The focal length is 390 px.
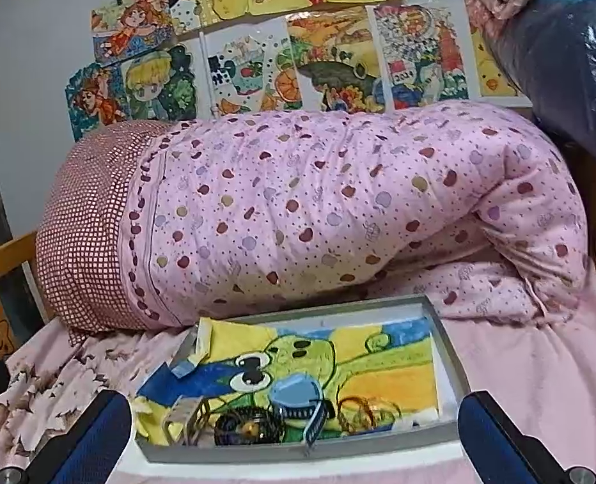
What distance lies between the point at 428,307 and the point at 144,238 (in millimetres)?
438

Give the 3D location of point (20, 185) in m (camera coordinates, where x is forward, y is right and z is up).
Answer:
(1.294, -1.116, 0.258)

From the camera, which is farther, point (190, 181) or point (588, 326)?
point (190, 181)

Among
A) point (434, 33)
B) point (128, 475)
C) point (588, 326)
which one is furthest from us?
point (434, 33)

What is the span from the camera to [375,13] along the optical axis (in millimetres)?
1084

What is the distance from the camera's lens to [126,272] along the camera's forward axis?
0.587m

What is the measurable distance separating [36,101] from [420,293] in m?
1.484

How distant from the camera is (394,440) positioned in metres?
0.316

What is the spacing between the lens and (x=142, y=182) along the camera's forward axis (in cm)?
63.5

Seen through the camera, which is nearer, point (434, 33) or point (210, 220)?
point (210, 220)

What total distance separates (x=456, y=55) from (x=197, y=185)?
990mm

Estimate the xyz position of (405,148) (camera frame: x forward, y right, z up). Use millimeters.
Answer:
(491, 139, 124)

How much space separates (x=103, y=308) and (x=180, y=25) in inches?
37.93

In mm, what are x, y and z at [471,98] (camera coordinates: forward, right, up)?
(1147, 566, 482)

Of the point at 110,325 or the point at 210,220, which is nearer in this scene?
the point at 210,220

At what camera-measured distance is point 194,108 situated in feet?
3.932

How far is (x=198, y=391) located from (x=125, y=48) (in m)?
1.185

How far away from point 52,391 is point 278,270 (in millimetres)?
396

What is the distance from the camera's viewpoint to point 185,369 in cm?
49.3

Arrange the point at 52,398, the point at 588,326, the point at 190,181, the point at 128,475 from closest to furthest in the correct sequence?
the point at 128,475 → the point at 588,326 → the point at 52,398 → the point at 190,181

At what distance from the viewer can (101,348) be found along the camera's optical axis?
0.633 metres

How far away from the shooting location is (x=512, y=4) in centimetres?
46.4

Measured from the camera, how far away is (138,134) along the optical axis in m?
0.764
